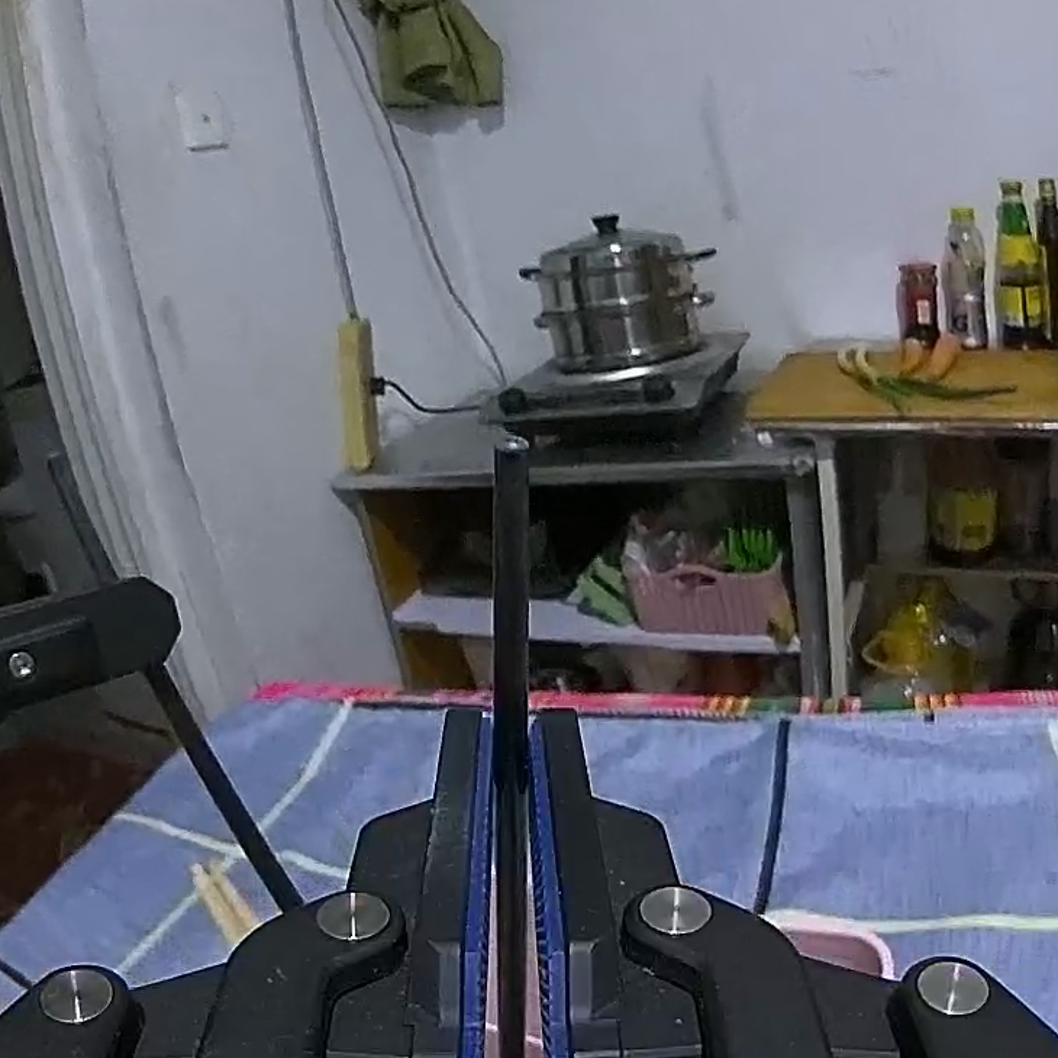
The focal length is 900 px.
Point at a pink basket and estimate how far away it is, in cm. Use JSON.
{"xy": [687, 596], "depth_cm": 122.6}
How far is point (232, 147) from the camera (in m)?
1.216
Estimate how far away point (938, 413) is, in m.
0.969
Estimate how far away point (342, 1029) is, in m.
0.067
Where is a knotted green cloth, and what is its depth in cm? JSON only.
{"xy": [436, 54], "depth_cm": 146.9}
